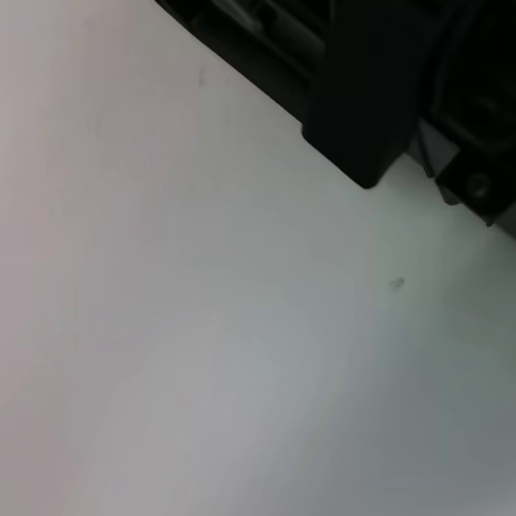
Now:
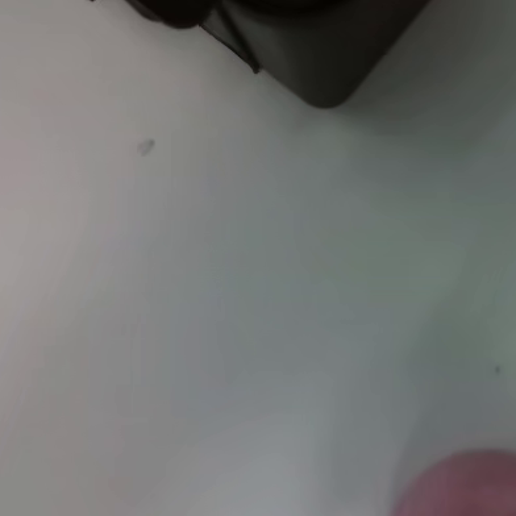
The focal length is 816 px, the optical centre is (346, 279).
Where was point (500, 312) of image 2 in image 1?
out of view
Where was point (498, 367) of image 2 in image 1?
out of view
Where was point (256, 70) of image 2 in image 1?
[489, 224]
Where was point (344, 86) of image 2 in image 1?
out of view
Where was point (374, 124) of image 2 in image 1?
out of view
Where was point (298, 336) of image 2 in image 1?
out of view
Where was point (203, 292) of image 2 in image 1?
[438, 402]
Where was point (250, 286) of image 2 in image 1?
[478, 399]
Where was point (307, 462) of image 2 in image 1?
out of view
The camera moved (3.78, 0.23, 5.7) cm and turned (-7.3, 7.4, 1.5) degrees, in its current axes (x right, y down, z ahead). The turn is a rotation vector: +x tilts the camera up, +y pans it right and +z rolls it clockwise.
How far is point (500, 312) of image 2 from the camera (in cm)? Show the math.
Match in image 1: out of view, so can't triangulate
Depth by eye ≈ 24.5 cm
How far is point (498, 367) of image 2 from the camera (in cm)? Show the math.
Match in image 1: out of view, so can't triangulate
Depth by eye ≈ 24.6 cm
